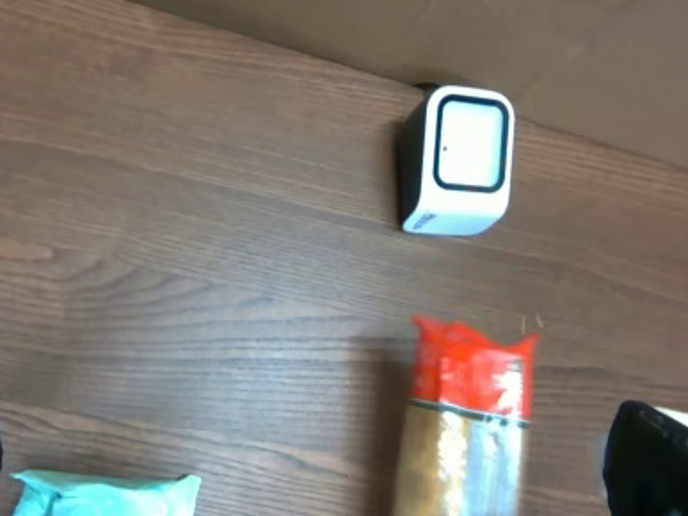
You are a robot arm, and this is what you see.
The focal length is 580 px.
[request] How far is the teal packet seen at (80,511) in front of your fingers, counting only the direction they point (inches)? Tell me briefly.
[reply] About 8 inches along the axis.
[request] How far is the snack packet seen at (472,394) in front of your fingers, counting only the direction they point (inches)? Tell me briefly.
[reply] About 10 inches along the axis.
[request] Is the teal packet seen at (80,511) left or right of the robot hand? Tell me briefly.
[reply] Confirmed: left.
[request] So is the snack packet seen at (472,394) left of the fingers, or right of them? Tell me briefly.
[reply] The answer is right.
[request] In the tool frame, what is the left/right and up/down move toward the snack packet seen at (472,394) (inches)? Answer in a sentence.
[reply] It's 5 inches right and 9 inches down in the gripper's frame.
